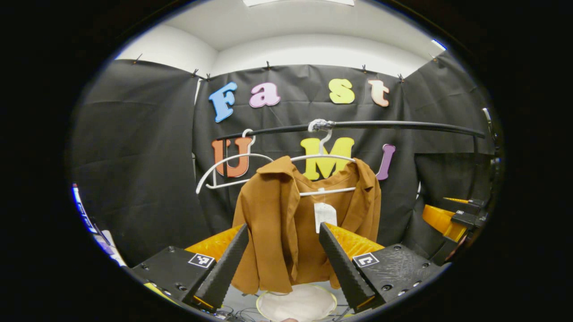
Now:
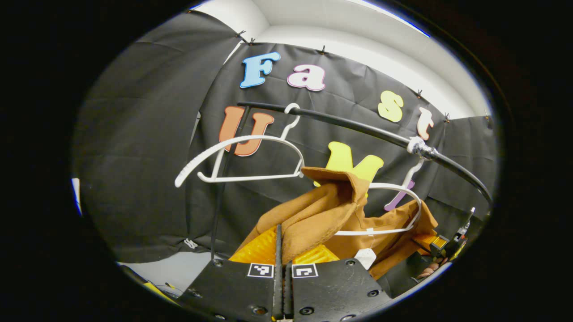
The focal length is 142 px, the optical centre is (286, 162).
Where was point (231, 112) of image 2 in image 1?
[217, 145]
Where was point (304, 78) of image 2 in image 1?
[262, 97]
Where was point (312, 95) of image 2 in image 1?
[273, 109]
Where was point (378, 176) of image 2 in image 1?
[354, 153]
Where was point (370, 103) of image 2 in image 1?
[322, 96]
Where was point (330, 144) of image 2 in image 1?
[302, 142]
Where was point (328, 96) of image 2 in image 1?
[286, 105]
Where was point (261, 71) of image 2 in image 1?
[227, 103]
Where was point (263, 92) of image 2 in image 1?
[235, 120]
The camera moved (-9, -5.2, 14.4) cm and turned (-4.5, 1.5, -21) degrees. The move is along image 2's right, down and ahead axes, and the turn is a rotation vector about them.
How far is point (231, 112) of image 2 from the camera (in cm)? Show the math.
Same point in image 1: (217, 145)
Lens distortion: too large to triangulate
Depth by eye ~ 72.0 cm
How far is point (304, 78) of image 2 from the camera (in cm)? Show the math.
Same point in image 1: (262, 97)
Lens distortion: too large to triangulate
Depth by eye ~ 67.6 cm
